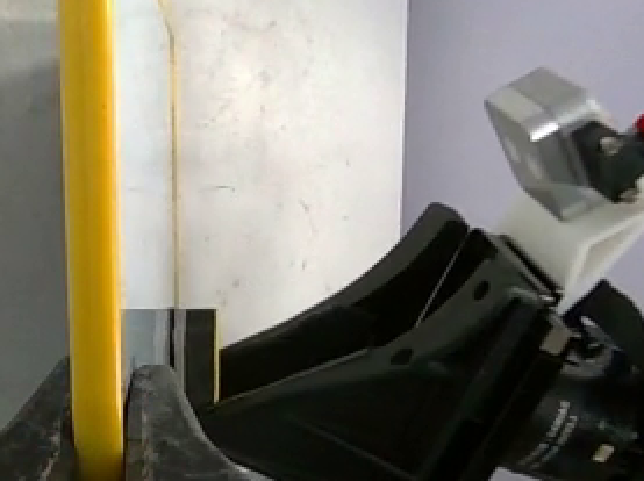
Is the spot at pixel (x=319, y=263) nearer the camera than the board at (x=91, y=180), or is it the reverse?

board at (x=91, y=180)

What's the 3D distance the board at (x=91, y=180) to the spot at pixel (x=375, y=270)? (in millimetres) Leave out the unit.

276

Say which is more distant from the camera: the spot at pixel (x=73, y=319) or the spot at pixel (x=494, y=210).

spot at pixel (x=494, y=210)

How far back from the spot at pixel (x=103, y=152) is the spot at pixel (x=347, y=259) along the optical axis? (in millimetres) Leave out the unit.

554

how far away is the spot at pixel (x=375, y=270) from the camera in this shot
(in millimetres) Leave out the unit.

366

